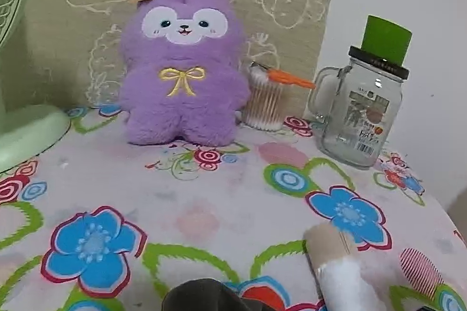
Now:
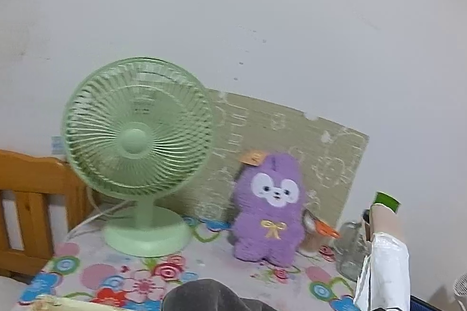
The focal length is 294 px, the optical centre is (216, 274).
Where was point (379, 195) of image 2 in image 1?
[372, 20]
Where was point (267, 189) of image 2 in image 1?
[166, 24]
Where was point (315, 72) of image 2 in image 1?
out of view
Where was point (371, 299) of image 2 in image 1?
moved
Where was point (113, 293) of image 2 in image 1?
out of view
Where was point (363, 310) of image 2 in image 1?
moved
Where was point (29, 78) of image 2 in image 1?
out of view
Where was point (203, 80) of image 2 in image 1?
out of view
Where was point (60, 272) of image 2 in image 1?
out of view
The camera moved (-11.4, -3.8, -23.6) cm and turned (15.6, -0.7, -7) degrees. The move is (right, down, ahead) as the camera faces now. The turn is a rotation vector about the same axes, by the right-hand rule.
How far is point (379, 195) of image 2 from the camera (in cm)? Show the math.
In image 1: (372, 20)
Lens distortion: too large to triangulate
Depth by eye ≈ 47.9 cm
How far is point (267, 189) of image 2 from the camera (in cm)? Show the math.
In image 1: (166, 24)
Lens distortion: too large to triangulate
Depth by eye ≈ 51.4 cm
